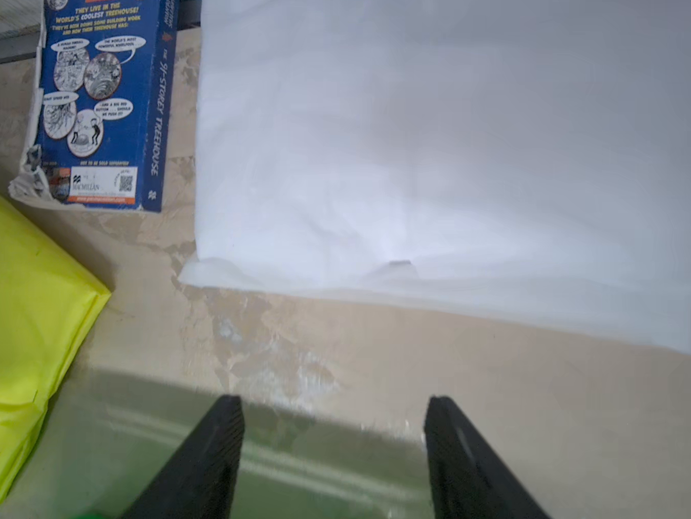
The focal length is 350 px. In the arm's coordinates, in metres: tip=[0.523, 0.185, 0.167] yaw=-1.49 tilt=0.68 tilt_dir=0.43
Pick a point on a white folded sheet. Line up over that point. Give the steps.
White folded sheet: at (486, 131)
Where the gripper would land: (394, 339)
Gap right in the image ≈ 0.057 m
Gap up in the image ≈ 0.110 m
Image right, in the arm's axes = (cos(yaw), sin(yaw)) = (cos(-1.49), sin(-1.49)) = (0.081, -0.997)
Image up, in the arm's axes = (-sin(yaw), cos(yaw)) = (0.997, 0.081)
Move = gap right × image right + gap up × image up = 0.057 × (0.081, -0.997) + 0.110 × (0.997, 0.081) = (0.114, -0.048) m
Target = tip + move = (0.523, 0.185) + (0.114, -0.048) = (0.637, 0.137) m
Distance to move = √(0.114² + (-0.048)²) = 0.124 m
Lined up before moving (within 0.02 m)? 0.124 ≥ 0.02, so no
